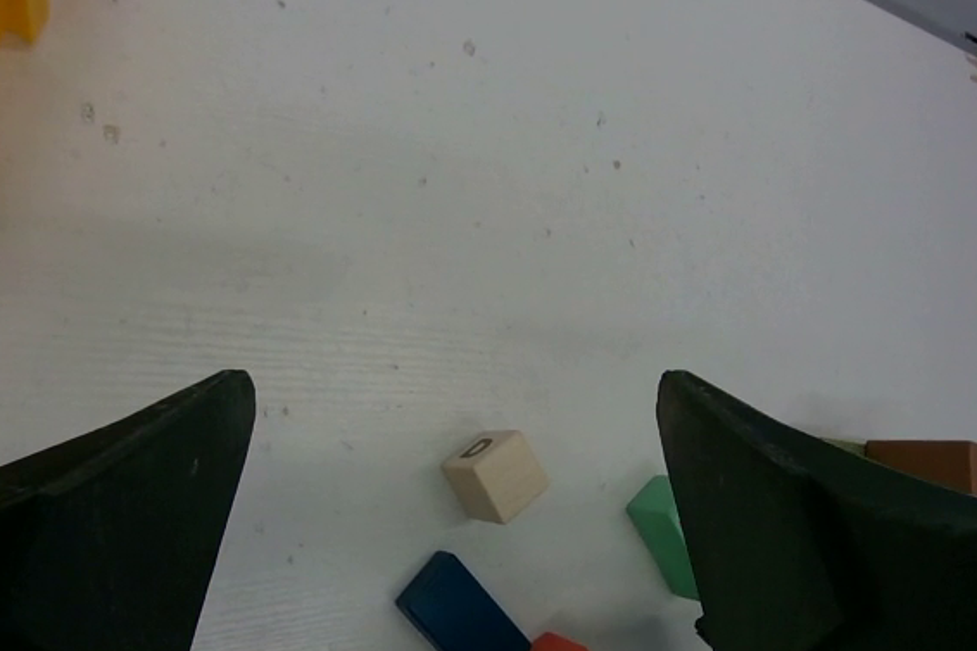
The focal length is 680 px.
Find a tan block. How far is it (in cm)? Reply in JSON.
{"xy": [496, 477], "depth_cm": 28.8}
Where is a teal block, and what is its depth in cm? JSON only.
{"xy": [653, 511], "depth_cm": 34.3}
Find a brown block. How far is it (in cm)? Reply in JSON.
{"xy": [960, 465], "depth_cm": 37.3}
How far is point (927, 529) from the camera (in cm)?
6.2
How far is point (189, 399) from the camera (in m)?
0.118
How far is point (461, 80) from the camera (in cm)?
35.0
